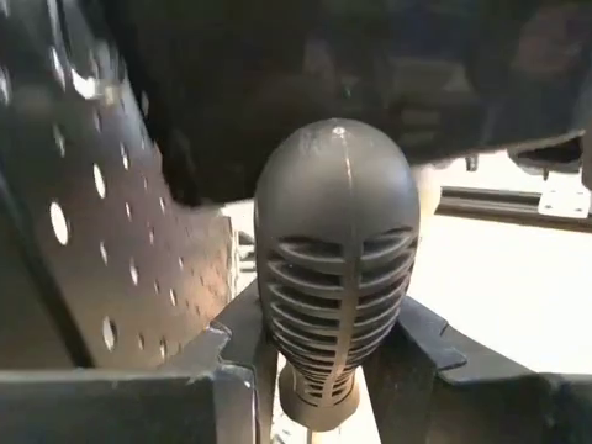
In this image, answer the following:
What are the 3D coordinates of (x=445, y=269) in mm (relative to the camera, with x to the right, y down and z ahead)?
(180, 57, 485)

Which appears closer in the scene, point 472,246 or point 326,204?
point 326,204

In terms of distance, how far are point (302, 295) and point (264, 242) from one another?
1.1cm

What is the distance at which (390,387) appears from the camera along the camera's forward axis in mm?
77

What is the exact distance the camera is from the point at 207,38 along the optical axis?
6.2cm

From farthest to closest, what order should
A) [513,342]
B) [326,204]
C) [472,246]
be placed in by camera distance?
1. [472,246]
2. [513,342]
3. [326,204]

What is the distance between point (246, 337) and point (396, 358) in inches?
1.12

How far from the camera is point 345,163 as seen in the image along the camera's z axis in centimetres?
6.1

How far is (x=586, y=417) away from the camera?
36 mm

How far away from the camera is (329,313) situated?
66 mm

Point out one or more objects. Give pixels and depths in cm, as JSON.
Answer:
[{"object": "black ribbed screwdriver handle", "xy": [338, 248], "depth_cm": 6.1}]

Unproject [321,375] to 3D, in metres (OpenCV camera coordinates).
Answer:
(0.005, 0.031, 0.079)

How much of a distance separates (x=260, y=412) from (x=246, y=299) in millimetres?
28

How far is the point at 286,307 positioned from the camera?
69 millimetres

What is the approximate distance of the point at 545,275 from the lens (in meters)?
0.45

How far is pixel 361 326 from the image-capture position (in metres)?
0.07
